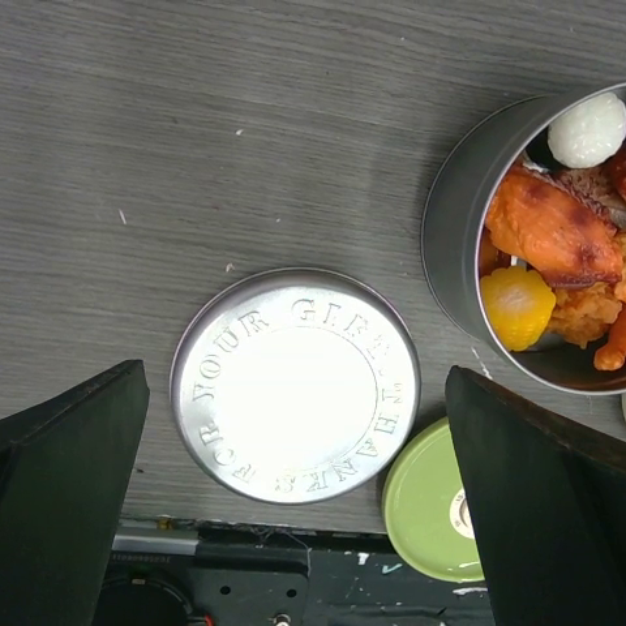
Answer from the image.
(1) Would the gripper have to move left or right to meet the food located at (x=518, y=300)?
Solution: right
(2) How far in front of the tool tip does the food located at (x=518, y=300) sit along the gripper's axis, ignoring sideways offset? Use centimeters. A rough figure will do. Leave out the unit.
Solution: 7
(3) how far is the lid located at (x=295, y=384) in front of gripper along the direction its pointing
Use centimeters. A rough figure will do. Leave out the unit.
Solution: 6
